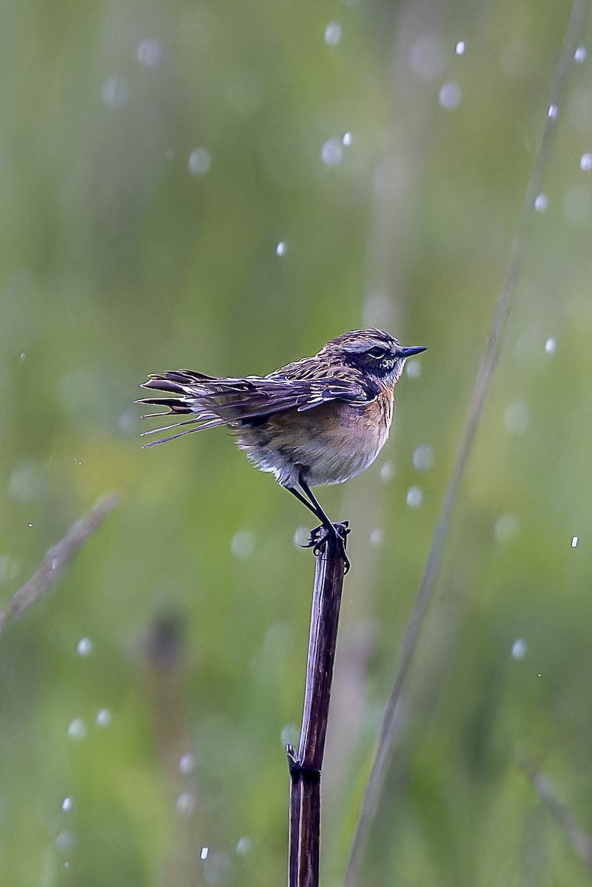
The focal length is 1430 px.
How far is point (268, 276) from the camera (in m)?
0.73
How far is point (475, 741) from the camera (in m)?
0.71
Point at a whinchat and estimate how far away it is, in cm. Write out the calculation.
Position in the image: (300, 414)
Opposite edges: (143, 417), (391, 409)
Size in pixels = √((391 − 143)² + (417 − 409)²) = 248 px
Actual size ≈ 9.6 cm
Distance = focal length × actual size / size in pixels = 1430 × 9.6 / 248 = 55.4 cm
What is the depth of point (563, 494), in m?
0.73
